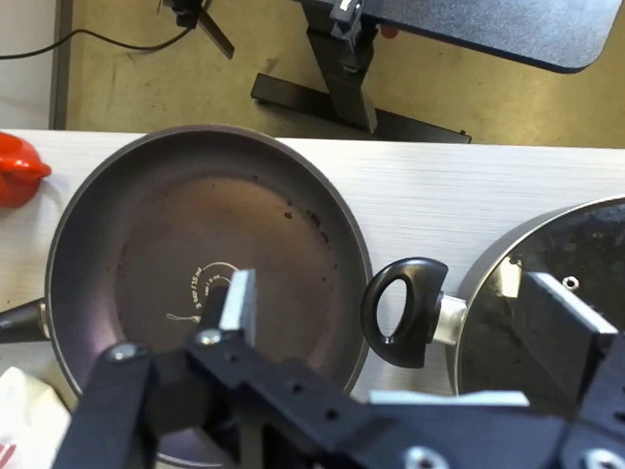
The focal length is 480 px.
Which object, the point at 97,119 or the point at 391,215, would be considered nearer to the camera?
the point at 391,215

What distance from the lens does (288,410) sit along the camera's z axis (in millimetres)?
85

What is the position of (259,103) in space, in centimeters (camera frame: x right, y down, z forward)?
(-16.7, -41.2, 149.5)

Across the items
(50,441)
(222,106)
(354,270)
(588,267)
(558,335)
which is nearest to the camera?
(558,335)

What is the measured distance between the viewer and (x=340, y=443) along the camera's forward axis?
0.078 meters

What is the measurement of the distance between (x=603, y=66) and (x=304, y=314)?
1.276 metres

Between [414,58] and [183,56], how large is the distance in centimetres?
72.8

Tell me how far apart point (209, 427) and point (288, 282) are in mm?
362

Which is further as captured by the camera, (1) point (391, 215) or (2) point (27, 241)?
(2) point (27, 241)

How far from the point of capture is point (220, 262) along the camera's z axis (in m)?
0.489

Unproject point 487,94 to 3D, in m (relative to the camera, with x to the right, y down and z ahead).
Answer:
(0.493, -0.397, 1.373)

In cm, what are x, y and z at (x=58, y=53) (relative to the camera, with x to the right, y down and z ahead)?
(-79.7, -57.0, 147.6)

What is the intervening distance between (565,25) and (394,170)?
180mm

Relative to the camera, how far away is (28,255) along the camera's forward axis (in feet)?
1.741

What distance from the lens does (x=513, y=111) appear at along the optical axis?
1.359 metres

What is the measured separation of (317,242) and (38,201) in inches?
12.67

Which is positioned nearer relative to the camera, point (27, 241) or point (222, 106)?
point (27, 241)

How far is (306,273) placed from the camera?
0.473 metres

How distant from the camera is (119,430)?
0.085 meters

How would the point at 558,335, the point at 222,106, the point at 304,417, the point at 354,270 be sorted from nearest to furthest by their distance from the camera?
the point at 304,417
the point at 558,335
the point at 354,270
the point at 222,106

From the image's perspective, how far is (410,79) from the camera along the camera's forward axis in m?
1.418

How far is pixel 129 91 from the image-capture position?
5.129 ft

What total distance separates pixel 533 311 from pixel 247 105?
144.3 cm
